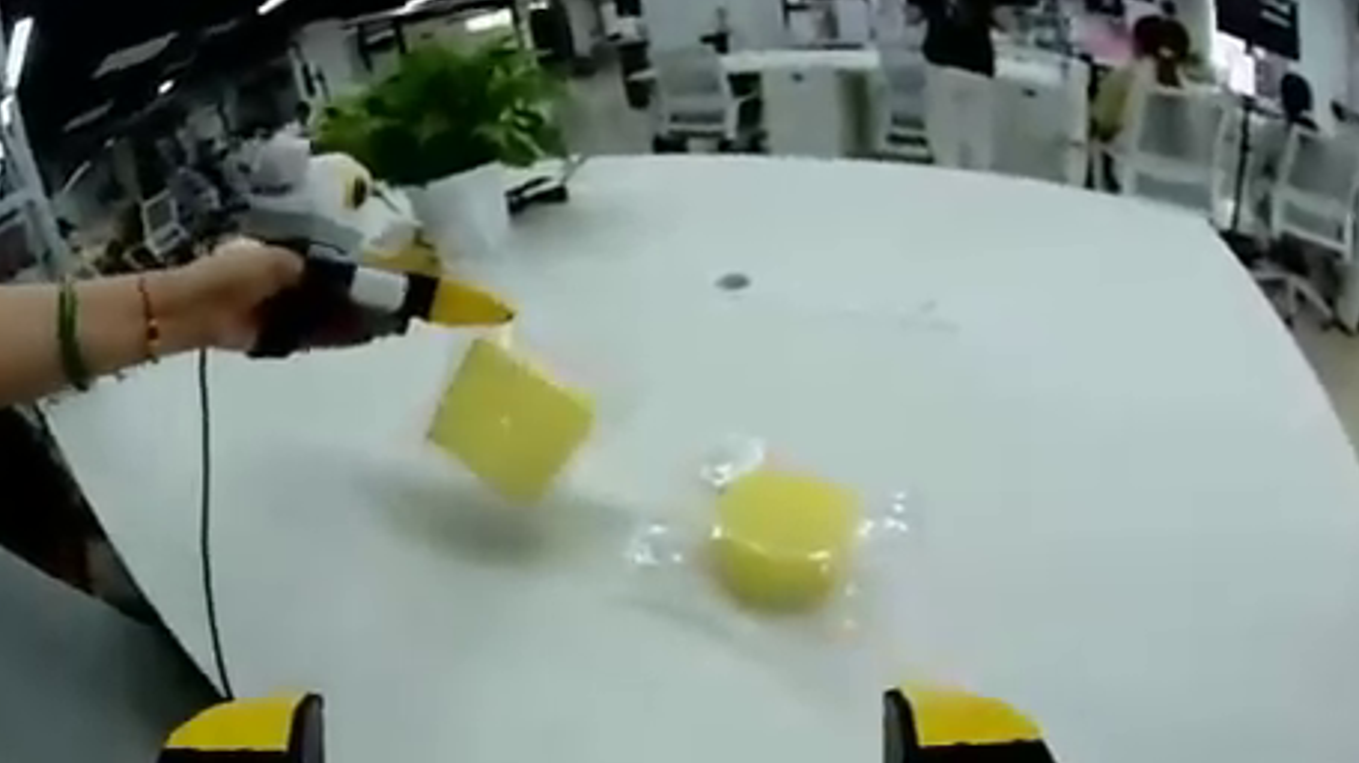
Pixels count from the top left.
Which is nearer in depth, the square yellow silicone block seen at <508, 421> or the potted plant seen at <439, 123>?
the square yellow silicone block
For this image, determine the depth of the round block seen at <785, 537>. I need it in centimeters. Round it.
31 centimeters
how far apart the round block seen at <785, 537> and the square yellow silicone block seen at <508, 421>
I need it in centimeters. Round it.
18 centimeters
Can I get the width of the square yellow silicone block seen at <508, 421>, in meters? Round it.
0.09 meters
